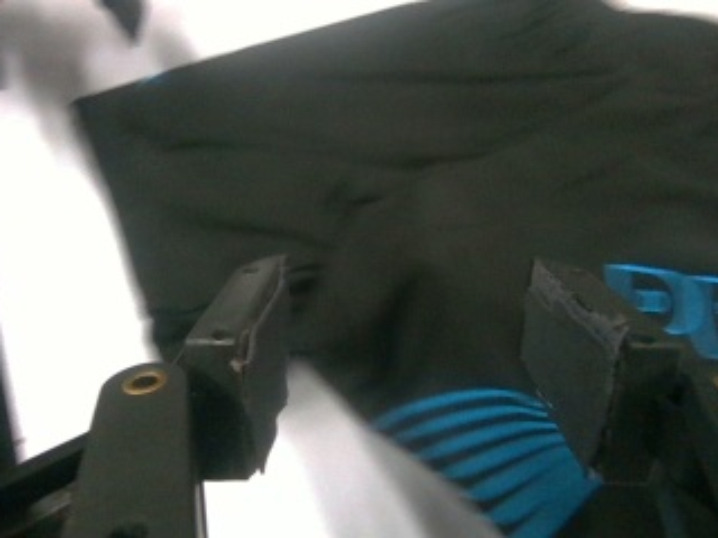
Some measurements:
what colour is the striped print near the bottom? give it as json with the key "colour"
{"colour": "blue"}

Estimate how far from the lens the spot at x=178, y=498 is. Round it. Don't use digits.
Five centimetres.

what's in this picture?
a robot gripper's two dark jaws are open over a crumpled piece of dark fabric with a printed design, lying on a white surface.

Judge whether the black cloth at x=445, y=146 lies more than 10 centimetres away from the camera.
Yes.

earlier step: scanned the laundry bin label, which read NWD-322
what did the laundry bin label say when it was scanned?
the laundry bin label read NWD-322.

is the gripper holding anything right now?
no, its jaws are open and there's nothing gripped between them.

